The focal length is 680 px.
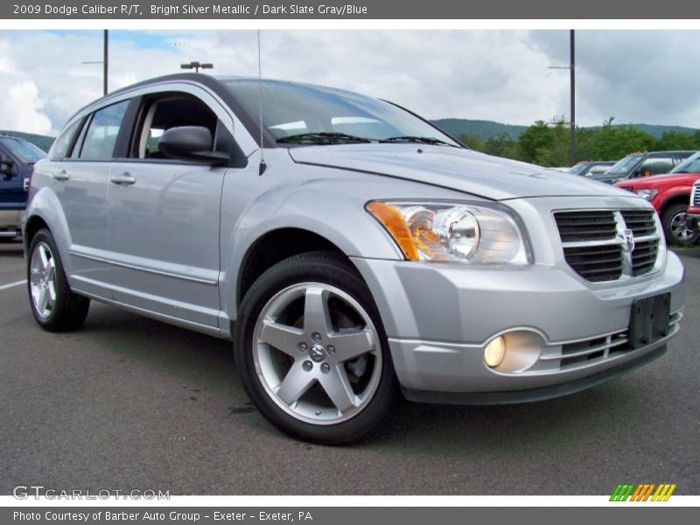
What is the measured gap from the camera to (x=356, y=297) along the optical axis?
2602 mm

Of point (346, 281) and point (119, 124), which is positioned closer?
point (346, 281)

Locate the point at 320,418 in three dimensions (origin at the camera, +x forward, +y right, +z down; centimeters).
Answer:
(277, -12, 64)

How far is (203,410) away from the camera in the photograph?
3.23 meters

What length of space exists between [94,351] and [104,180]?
111cm

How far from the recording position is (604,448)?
2.73m

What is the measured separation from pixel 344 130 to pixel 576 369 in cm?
176

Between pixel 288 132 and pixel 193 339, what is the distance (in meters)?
1.91

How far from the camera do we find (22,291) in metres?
6.70

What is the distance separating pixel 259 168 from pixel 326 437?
1242 mm

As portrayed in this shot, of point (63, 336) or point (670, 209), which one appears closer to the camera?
point (63, 336)

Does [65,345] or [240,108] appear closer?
[240,108]

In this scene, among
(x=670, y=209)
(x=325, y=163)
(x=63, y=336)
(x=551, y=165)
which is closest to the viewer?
(x=325, y=163)

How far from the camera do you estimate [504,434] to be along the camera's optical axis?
2.89 m

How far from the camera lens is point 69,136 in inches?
195

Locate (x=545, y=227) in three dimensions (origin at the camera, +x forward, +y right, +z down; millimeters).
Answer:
(2502, 720, -127)

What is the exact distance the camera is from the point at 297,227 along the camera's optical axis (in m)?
2.80

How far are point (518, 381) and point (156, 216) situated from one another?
2.11 m

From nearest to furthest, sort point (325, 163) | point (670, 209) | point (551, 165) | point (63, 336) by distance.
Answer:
point (325, 163), point (63, 336), point (670, 209), point (551, 165)

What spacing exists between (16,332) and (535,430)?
375cm

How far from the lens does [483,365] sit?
2406 mm

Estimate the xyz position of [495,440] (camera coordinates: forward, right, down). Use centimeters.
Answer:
(283, 61, 74)

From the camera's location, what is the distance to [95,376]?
3789 mm
